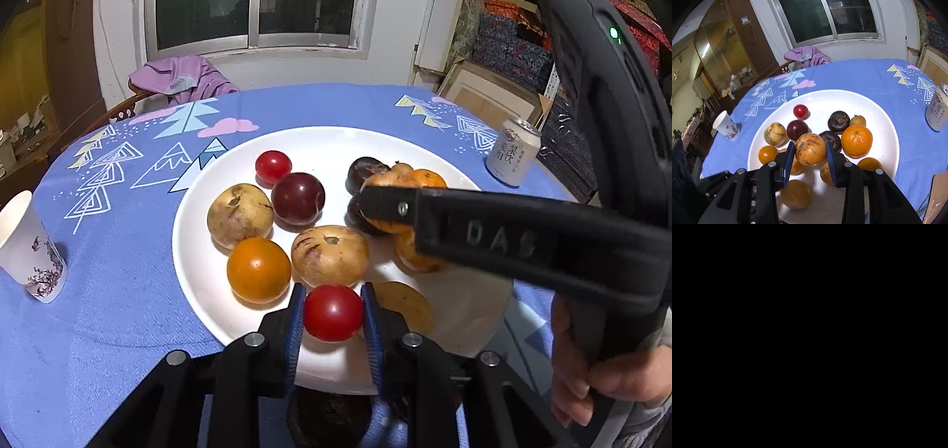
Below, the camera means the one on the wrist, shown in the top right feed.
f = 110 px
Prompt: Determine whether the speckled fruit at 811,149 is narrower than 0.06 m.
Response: Yes

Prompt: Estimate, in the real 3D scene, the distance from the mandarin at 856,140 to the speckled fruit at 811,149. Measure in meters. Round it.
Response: About 0.06 m apart.

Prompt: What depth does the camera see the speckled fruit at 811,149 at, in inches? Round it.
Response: Looks like 4 in.

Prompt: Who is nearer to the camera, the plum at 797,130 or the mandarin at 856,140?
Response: The mandarin.

